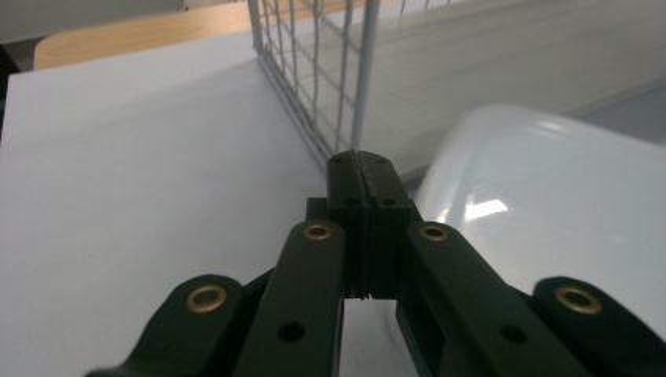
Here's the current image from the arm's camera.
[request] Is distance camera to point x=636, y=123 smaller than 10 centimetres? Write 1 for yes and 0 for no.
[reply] 0
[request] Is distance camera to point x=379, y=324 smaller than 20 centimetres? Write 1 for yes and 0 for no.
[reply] 1
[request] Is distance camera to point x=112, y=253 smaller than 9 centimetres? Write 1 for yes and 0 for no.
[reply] 0
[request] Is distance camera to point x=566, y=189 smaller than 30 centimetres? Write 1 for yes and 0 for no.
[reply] 1
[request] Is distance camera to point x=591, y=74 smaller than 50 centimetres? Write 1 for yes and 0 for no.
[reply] 1
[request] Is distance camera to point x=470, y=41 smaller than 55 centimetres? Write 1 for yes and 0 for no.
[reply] 1
